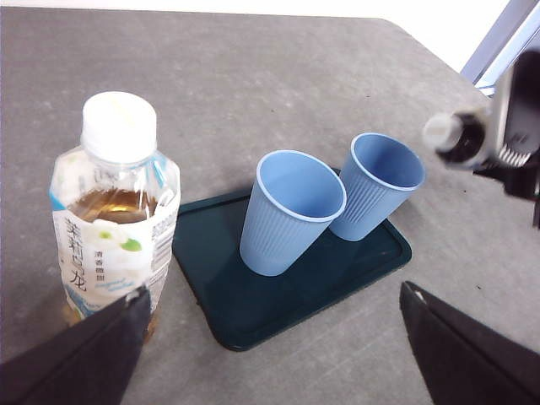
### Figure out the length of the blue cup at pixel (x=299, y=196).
12.1 cm

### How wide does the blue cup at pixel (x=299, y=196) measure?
7.4 cm

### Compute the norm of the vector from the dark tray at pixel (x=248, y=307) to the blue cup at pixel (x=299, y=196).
11.8 cm

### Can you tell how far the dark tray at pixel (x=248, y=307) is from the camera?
35.9 cm

